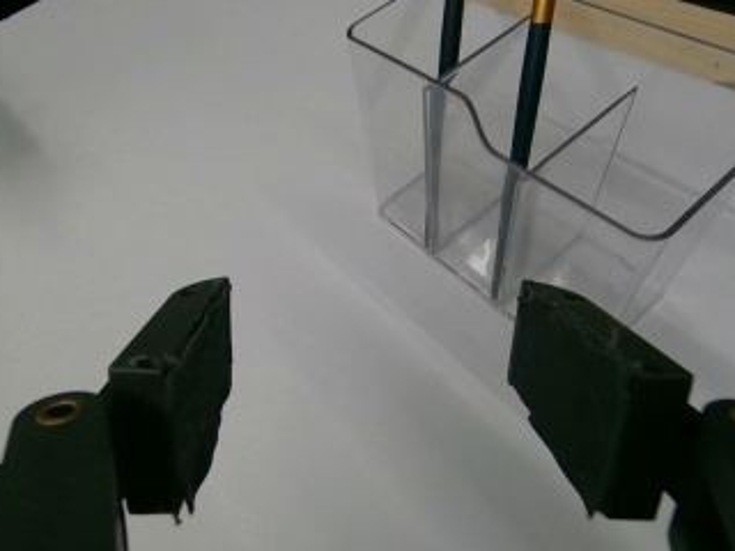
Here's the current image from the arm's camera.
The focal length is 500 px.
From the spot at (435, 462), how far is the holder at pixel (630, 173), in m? 0.138 m
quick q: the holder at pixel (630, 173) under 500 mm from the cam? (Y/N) Y
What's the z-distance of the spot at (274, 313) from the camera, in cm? 24.2 cm
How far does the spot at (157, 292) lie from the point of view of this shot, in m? 0.260 m
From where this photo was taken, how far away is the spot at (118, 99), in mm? 370 mm
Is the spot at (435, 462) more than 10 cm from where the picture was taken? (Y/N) Y
